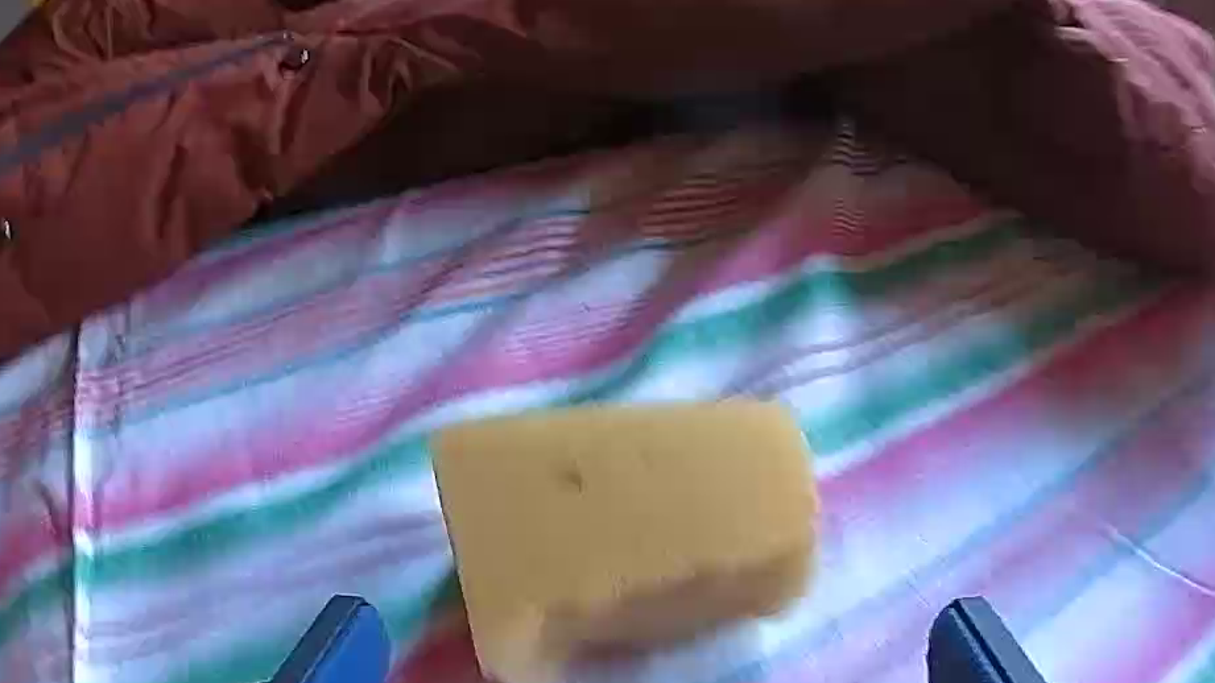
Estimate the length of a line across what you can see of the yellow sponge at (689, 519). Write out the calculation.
Real size ≈ 7.4 cm
Edge pixels: (456, 575), (817, 489)
Size in the image = √((817 − 456)² + (575 − 489)²) = 371 px
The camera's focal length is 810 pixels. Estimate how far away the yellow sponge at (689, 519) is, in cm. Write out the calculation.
Depth = focal length × real size / size in the image = 810 × 7.4 / 371 = 16.2 cm
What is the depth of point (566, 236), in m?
0.276
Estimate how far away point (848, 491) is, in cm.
22.4
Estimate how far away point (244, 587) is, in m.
0.185
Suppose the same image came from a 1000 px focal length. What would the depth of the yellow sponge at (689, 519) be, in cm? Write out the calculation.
Depth = focal length × real size / size in the image = 1000 × 7.4 / 371 = 19.9 cm
